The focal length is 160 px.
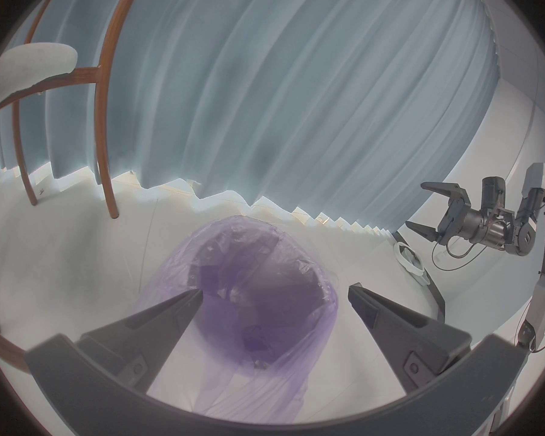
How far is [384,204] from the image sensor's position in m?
1.047

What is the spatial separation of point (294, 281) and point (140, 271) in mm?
381

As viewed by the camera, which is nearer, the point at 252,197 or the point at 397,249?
the point at 252,197

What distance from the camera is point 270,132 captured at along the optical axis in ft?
1.700

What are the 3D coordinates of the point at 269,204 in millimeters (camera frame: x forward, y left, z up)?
(814, 13, 70)

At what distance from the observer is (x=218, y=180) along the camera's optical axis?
56.8 cm

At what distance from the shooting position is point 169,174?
502mm

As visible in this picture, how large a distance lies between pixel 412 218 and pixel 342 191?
1.462 meters

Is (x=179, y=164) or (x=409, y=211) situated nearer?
(x=179, y=164)

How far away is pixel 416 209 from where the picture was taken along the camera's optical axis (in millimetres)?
1401

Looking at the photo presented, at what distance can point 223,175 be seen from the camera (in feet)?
1.865

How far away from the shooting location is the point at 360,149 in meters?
0.636

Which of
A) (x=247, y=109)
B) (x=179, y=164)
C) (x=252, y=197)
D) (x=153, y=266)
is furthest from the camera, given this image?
(x=252, y=197)

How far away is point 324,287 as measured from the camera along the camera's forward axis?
9.67 inches

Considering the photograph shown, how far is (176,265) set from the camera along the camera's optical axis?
169 millimetres

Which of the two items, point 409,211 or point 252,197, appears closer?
point 252,197

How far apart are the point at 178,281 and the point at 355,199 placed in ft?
3.214

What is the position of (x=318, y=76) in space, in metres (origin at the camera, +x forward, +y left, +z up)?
(0.370, -0.143, 0.446)

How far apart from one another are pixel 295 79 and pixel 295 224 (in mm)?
638

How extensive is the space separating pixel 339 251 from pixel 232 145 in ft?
2.449

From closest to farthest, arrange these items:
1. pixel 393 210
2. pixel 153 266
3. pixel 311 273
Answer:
pixel 311 273 < pixel 153 266 < pixel 393 210

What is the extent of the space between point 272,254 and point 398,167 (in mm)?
1013

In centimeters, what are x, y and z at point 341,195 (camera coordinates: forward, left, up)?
(88.1, -40.9, 13.3)
